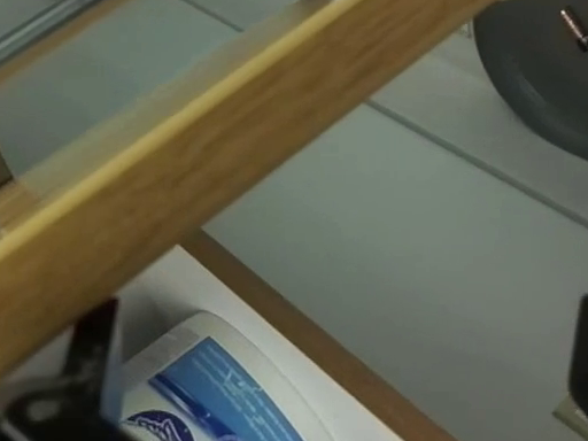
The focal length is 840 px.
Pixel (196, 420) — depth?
0.510 m
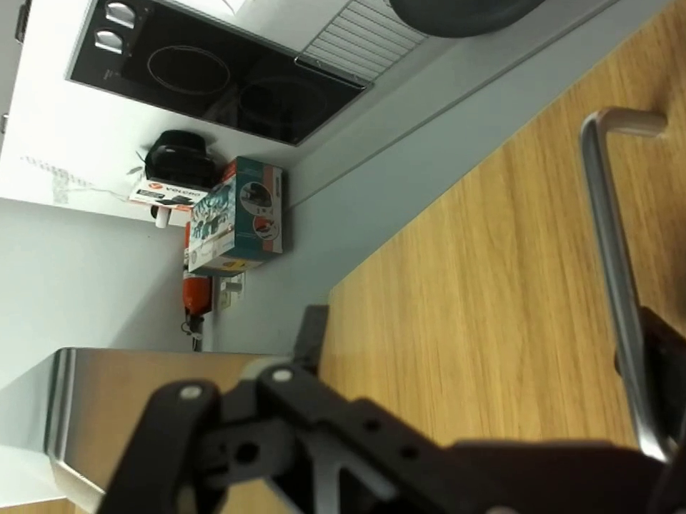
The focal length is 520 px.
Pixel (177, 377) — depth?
0.431 m
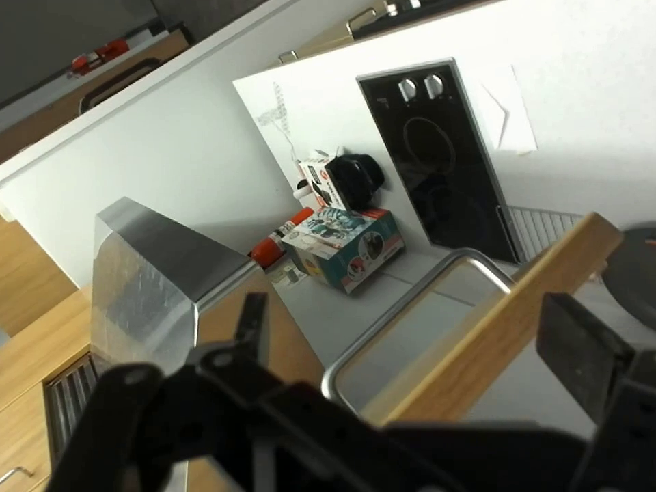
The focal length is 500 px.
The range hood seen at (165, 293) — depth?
0.597 m
